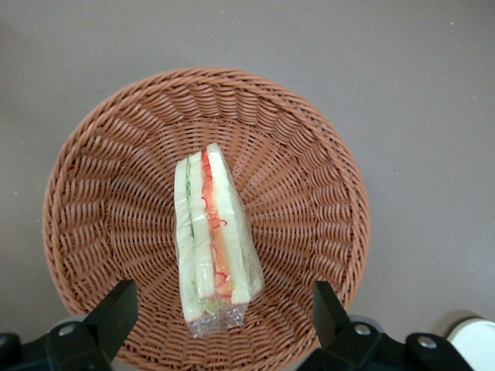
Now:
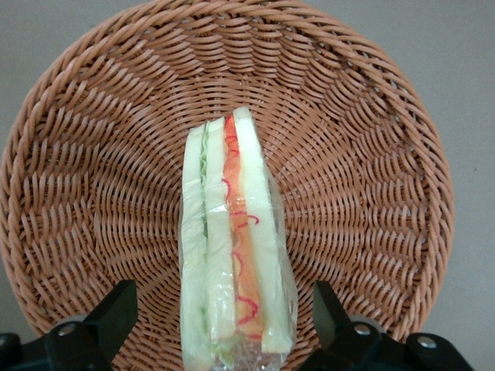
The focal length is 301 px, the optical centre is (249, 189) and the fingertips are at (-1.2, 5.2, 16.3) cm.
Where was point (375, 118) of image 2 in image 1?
[308, 143]
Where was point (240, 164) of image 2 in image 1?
[213, 185]
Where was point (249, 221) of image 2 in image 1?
[220, 223]
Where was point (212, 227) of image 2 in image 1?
[196, 230]
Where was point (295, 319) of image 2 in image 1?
[257, 286]
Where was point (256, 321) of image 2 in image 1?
[226, 285]
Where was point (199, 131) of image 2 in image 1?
[184, 163]
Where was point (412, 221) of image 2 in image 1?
[343, 214]
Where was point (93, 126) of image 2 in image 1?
[106, 165]
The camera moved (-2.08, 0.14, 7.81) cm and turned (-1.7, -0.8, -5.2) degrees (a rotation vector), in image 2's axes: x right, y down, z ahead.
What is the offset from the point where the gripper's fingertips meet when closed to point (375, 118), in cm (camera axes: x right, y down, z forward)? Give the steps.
Match in image 1: (308, 143)
Lens distortion: small
With the camera's turn undone = (308, 143) rotated by (1.7, 0.8, 5.2) degrees = (317, 139)
Shift in x = 317 - 375 = -58 px
Pixels from centre = 317 - 249 = 68 px
Depth = (focal length * move right - pixels from centre * move ahead) / shift = (301 * (-2.08) - 68 * 7.81) / (-58) = (-626.08 - 531.08) / (-58) = -1157.16 / (-58) = 20.0 cm
Right of the camera = (x - centre x) * depth / focal length = (375 - 249) * 20.0 / 301 = 8.4 cm
Down from the camera = (y - centre y) * depth / focal length = (118 - 189) * 20.0 / 301 = -4.7 cm
From the fingertips = (right, down, depth) - fingertips = (8.4, -4.7, 20.0) - (-1.2, 5.2, 16.3) = (9.6, -9.9, 3.7) cm
Between the fingers? no
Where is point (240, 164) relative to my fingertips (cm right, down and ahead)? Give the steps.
Match in image 1: (213, 185)
Lens distortion: small
With the camera's turn undone = (213, 185) rotated by (1.7, 0.8, 5.2) degrees = (218, 173)
Shift in x = 218 - 240 = -22 px
Pixels from centre = 218 - 249 = -31 px
Depth = (focal length * move right - pixels from centre * move ahead) / shift = (301 * (-2.08) - (-31) * 7.81) / (-22) = (-626.08 - (-242.11)) / (-22) = -383.97 / (-22) = 17.5 cm
Right of the camera = (x - centre x) * depth / focal length = (240 - 249) * 17.5 / 301 = -0.5 cm
Down from the camera = (y - centre y) * depth / focal length = (164 - 189) * 17.5 / 301 = -1.5 cm
From the fingertips = (right, down, depth) - fingertips = (-0.5, -1.5, 17.5) - (-1.2, 5.2, 16.3) = (0.7, -6.7, 1.2) cm
Between the fingers? no
